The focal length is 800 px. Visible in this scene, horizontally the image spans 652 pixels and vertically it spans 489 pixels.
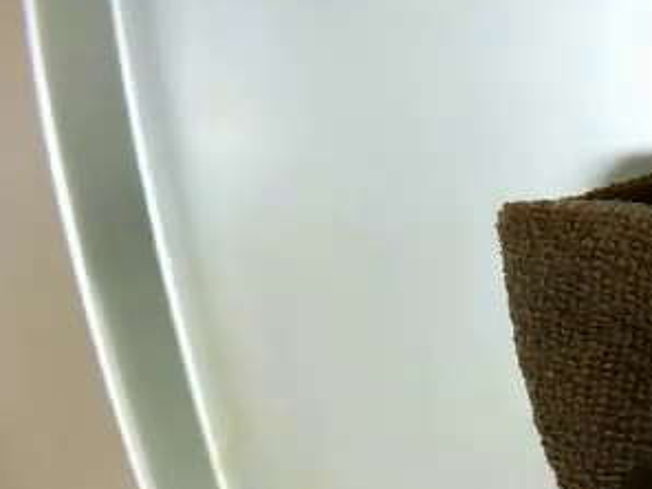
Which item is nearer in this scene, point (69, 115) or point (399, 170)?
point (399, 170)

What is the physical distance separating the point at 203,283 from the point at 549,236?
165mm

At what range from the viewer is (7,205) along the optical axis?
35.4cm

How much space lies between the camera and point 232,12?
8.67 inches

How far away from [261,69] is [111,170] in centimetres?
7.4

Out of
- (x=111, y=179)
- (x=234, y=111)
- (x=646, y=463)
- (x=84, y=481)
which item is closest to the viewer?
(x=646, y=463)

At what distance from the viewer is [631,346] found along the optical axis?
108 millimetres

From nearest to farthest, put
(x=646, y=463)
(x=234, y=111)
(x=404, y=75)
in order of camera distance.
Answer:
(x=646, y=463) < (x=404, y=75) < (x=234, y=111)

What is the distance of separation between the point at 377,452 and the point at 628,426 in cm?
13.3

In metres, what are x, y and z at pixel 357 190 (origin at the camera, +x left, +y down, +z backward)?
(-0.008, -0.014, -0.208)

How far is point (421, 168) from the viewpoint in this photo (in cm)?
19.2

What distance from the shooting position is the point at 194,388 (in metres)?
0.286

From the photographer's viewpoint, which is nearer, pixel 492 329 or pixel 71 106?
pixel 492 329

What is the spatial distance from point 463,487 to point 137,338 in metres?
0.125

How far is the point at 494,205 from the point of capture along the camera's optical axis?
18.1 cm

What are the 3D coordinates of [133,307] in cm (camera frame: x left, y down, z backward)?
(6.7, 2.1, -27.4)

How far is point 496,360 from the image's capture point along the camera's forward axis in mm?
193

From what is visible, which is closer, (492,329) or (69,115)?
(492,329)

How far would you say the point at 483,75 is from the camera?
6.81 inches

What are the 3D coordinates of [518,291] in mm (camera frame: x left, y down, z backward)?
(-30, 7, -122)

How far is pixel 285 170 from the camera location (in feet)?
0.734

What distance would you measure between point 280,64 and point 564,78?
83 mm

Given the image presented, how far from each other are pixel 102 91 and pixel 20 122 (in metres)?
0.085
